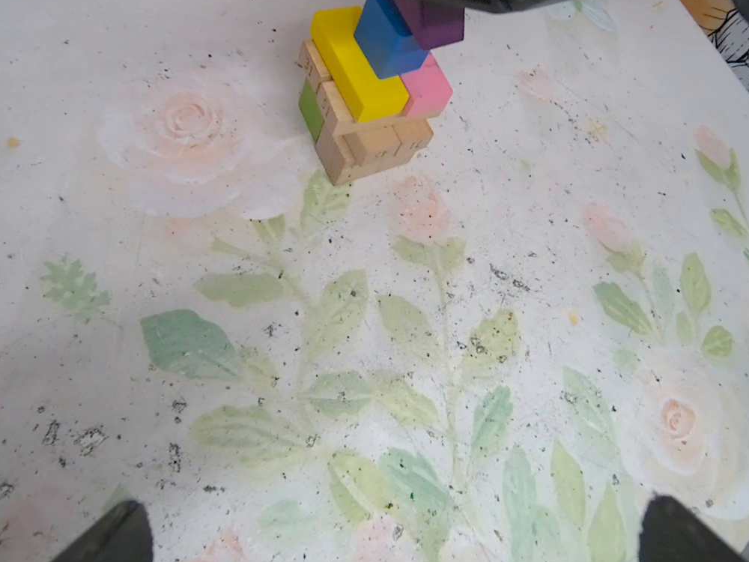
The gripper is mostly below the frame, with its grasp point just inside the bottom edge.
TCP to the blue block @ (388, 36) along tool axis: 20.9 cm.
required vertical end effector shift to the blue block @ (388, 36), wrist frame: 6.0 cm up.
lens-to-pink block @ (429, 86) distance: 28.3 cm.
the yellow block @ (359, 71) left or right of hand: Left.
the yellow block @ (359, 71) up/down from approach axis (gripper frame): 4.3 cm up.
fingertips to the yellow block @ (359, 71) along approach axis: 21.8 cm.
